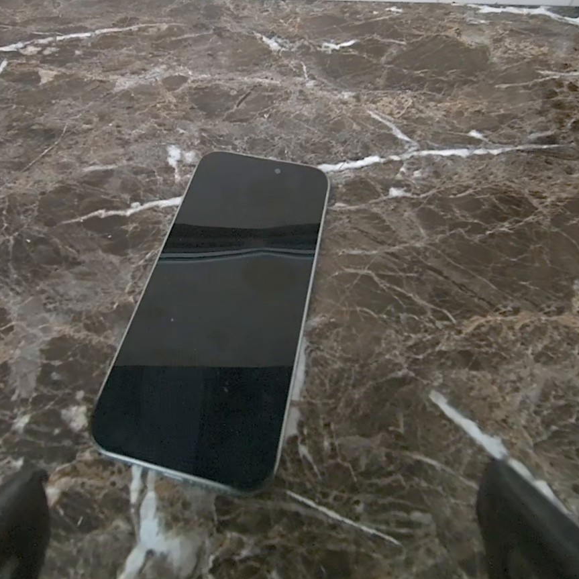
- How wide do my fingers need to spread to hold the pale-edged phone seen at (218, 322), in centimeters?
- I'd say 7.1 cm.
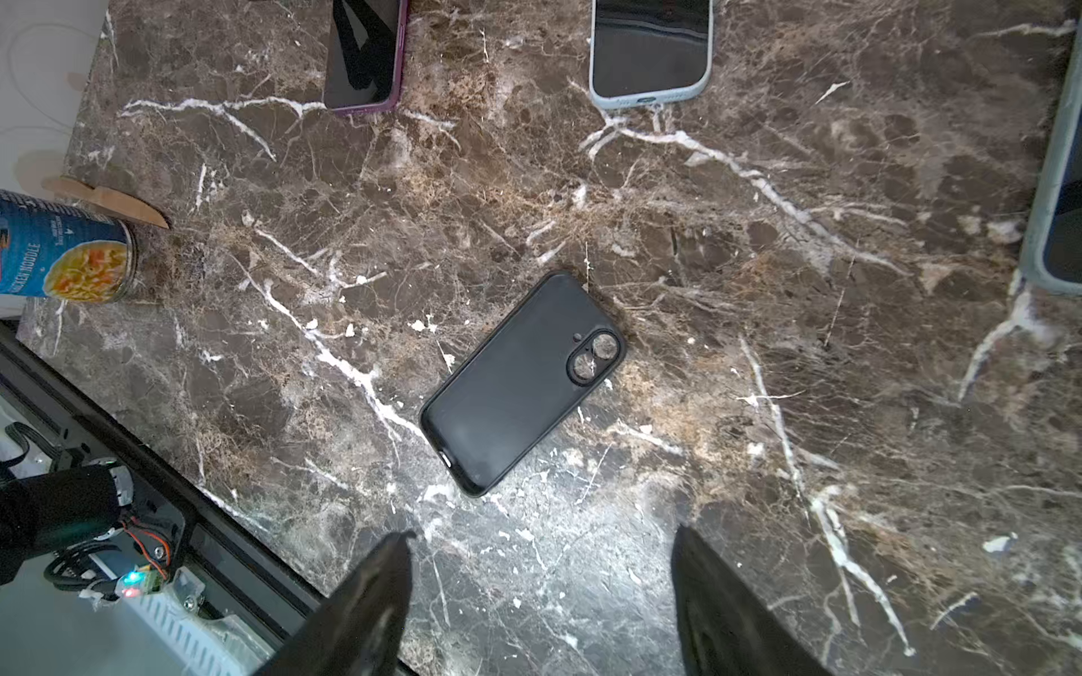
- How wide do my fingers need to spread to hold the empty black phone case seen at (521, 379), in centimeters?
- I'd say 7.5 cm.
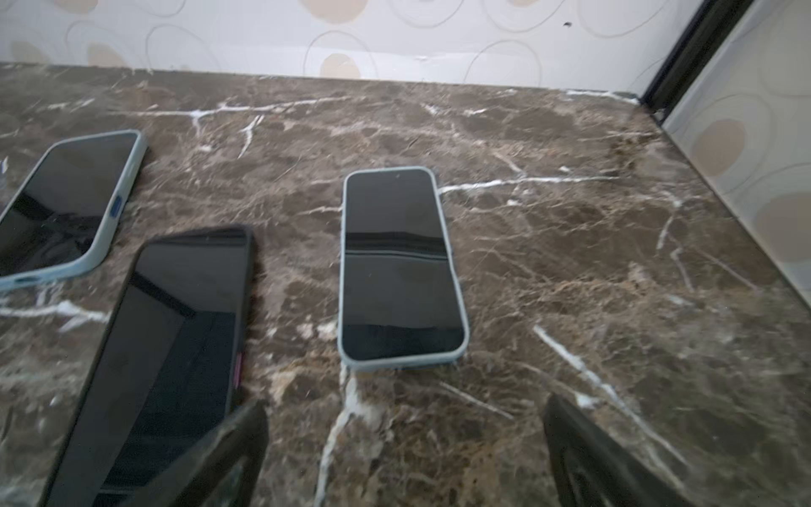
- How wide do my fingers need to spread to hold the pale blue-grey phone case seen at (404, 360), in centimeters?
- I'd say 7.3 cm.
